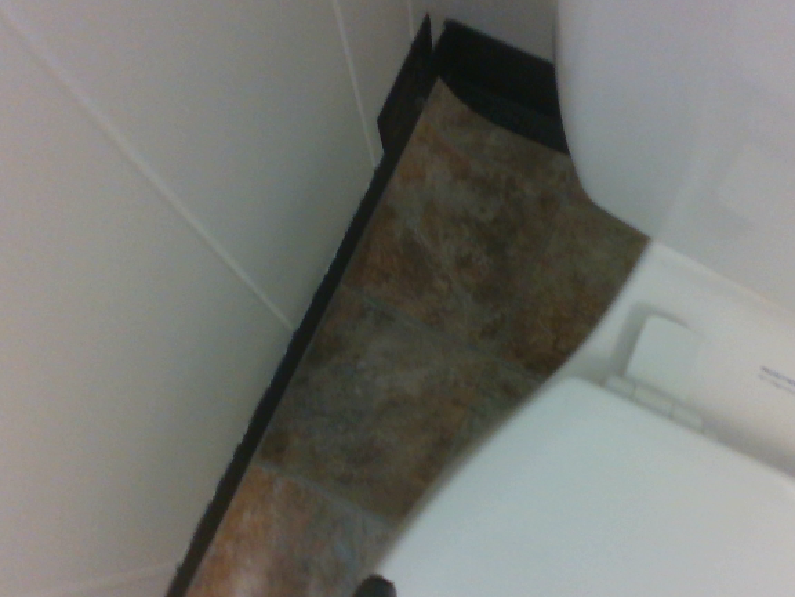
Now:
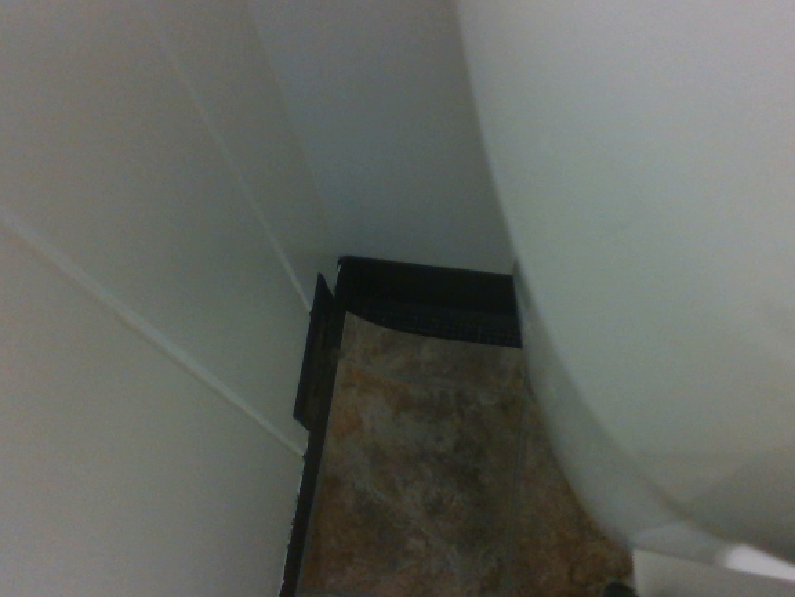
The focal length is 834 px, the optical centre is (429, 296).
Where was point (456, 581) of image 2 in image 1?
[463, 319]
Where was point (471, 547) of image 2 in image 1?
[483, 298]
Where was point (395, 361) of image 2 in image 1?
[466, 141]
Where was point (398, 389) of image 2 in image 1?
[462, 163]
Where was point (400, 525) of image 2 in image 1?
[433, 266]
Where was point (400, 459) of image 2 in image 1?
[448, 217]
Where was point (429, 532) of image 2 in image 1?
[454, 277]
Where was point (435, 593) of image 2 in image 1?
[445, 322]
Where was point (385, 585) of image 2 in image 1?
[408, 305]
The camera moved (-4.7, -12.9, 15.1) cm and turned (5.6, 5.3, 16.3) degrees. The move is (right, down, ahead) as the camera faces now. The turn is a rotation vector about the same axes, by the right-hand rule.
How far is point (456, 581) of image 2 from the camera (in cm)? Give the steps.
Match in image 1: (463, 319)
Lens distortion: small
Corrected for the turn = (463, 319) rotated by (-5.6, -5.3, -16.3) degrees = (403, 400)
Parallax in y = 400 - 581 = -181 px
Pixels from centre = 400 - 296 = 104 px
Depth = (focal length * move down - pixels from centre * move ahead) / parallax = (834 * (-12.9) - 104 * 15.1) / (-181) = (-10758.6 - 1570.4) / (-181) = -12329 / (-181) = 68.1 cm
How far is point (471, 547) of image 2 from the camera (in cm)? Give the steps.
Match in image 1: (483, 298)
Lens distortion: small
Corrected for the turn = (483, 298) rotated by (-5.6, -5.3, -16.3) degrees = (417, 374)
Parallax in y = 374 - 547 = -173 px
Pixels from centre = 374 - 296 = 78 px
Depth = (focal length * move down - pixels from centre * move ahead) / parallax = (834 * (-12.9) - 78 * 15.1) / (-173) = (-10758.6 - 1177.8) / (-173) = -11936.4 / (-173) = 69.0 cm
